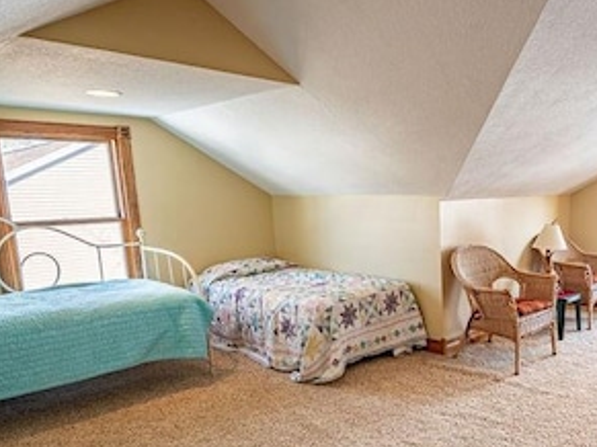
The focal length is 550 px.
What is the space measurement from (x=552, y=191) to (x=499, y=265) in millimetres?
1283

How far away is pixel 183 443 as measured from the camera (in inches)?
117

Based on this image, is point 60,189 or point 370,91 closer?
point 370,91

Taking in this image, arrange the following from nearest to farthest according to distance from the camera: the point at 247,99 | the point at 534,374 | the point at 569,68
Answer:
1. the point at 569,68
2. the point at 534,374
3. the point at 247,99

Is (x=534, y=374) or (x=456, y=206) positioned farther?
(x=456, y=206)

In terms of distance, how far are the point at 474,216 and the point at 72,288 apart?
301 cm

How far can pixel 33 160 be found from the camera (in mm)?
4745

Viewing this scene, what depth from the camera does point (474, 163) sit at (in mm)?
3624

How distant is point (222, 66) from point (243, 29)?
281 mm

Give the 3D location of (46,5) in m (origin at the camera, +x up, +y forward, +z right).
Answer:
(0.83, 2.57, -0.94)

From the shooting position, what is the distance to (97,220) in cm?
491

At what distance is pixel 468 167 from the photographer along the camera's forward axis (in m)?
3.65

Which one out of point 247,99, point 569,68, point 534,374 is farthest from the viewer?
point 247,99

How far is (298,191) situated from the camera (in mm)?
5378

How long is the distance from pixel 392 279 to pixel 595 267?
2219 millimetres

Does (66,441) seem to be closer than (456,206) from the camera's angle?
Yes

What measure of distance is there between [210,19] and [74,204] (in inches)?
80.7

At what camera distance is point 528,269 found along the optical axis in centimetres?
493

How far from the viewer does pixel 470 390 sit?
3.28 metres

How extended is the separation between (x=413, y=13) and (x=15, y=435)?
3.11 meters

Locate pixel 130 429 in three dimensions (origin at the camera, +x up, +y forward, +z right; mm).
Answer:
(-1171, 3246, -901)

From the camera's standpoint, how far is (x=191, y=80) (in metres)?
3.72

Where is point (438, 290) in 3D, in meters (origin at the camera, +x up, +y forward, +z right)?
(-0.52, 4.09, 1.09)
